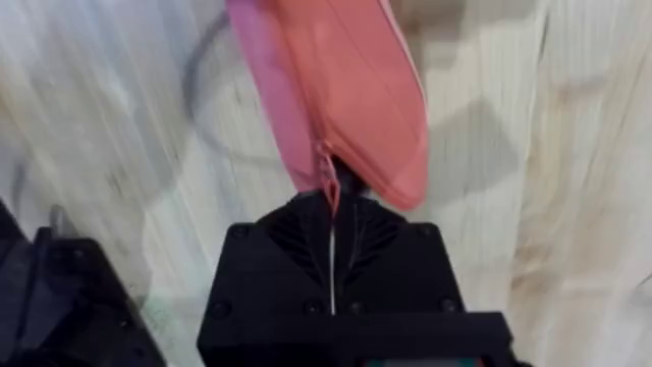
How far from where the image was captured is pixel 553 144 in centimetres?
27.7

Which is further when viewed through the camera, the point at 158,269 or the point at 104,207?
the point at 158,269

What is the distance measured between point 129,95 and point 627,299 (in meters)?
0.466

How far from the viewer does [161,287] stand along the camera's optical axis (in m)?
0.380

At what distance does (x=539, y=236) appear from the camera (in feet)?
1.042

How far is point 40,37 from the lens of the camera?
261 mm

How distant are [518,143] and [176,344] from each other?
1.341 ft

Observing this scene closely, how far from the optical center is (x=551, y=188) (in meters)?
0.295

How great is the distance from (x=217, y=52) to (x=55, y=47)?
0.382 ft

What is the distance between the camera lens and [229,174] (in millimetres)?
308

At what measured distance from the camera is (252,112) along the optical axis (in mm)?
279

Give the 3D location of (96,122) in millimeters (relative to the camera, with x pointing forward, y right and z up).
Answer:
(291, -183, 43)

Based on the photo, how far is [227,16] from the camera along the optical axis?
9.69 inches

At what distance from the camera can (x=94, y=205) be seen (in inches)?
13.07

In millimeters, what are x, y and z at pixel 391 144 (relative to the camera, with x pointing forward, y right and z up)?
(210, 34, 19)

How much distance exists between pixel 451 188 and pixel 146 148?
0.814 ft

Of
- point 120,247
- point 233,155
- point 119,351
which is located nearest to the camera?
point 233,155

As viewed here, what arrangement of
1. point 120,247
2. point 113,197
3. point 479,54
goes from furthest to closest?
point 120,247 → point 113,197 → point 479,54

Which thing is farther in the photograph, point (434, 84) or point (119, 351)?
point (119, 351)

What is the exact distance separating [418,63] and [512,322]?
279 millimetres

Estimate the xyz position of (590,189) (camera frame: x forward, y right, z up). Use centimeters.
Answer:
(29.3, 20.5, -0.8)

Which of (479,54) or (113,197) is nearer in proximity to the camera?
(479,54)

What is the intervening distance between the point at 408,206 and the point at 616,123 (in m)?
0.177
